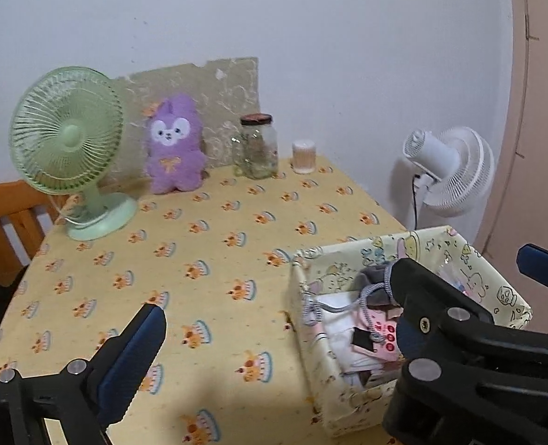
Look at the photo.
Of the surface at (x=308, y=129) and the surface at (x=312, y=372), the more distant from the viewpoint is the surface at (x=308, y=129).
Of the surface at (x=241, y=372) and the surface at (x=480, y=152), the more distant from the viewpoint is the surface at (x=480, y=152).
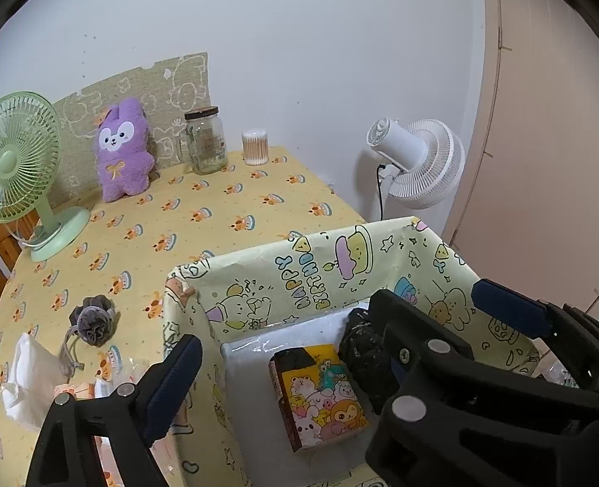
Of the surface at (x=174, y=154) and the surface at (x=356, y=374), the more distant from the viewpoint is the surface at (x=174, y=154).
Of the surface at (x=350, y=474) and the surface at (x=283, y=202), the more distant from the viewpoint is the surface at (x=283, y=202).
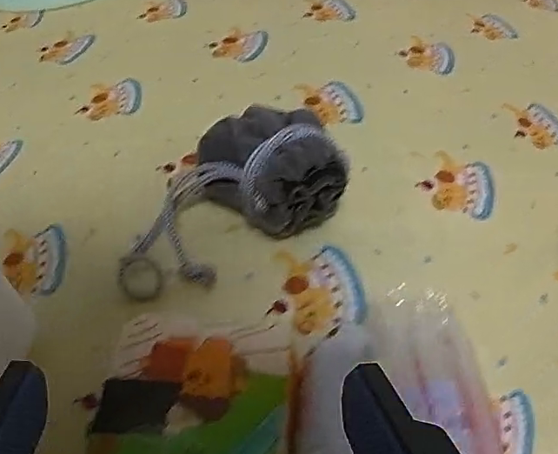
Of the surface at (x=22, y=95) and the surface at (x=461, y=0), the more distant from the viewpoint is the surface at (x=461, y=0).
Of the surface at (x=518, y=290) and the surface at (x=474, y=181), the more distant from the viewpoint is the surface at (x=474, y=181).
